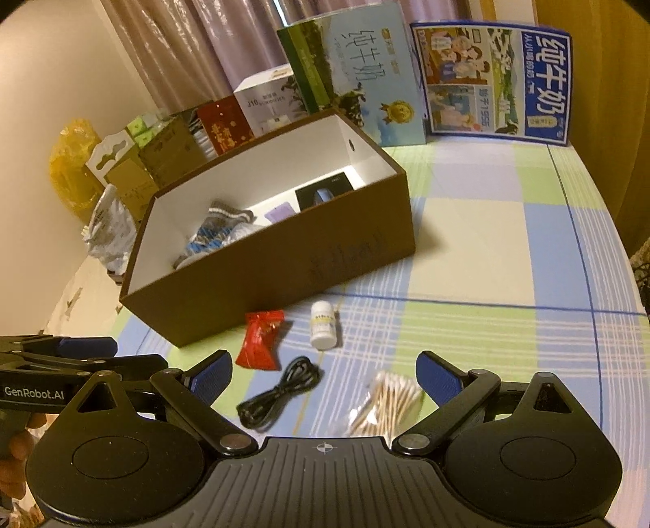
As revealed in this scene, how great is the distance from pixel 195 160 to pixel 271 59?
635 mm

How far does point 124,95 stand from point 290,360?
202.3 centimetres

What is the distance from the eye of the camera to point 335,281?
358 millimetres

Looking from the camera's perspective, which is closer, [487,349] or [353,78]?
[487,349]

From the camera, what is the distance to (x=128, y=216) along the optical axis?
3.460 feet

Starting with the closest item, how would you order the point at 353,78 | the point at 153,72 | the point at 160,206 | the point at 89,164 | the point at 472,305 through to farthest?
1. the point at 472,305
2. the point at 353,78
3. the point at 160,206
4. the point at 89,164
5. the point at 153,72

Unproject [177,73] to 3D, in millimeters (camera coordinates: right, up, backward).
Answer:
(-882, 1239, -1347)

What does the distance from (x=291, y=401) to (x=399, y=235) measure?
213 mm

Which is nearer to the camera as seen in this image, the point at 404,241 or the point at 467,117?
the point at 404,241

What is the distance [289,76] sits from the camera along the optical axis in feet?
1.461

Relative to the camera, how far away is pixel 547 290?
0.888ft

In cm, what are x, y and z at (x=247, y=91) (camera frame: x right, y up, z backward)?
(-14.8, 35.9, -48.4)

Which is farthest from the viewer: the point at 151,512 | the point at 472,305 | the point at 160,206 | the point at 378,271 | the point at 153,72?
the point at 153,72

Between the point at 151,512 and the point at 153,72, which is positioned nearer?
the point at 151,512

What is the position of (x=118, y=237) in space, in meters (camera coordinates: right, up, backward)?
(-0.854, 0.177, -1.037)

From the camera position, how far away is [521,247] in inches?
12.31

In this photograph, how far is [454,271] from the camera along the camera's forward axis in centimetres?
32.7

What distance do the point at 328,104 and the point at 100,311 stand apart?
3.764 ft

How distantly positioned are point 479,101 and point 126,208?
1.264 m

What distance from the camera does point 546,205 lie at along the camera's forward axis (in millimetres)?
335

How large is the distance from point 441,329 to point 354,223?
139 mm

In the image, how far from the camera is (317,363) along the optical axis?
31.1cm

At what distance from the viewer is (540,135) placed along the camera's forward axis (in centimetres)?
40.5
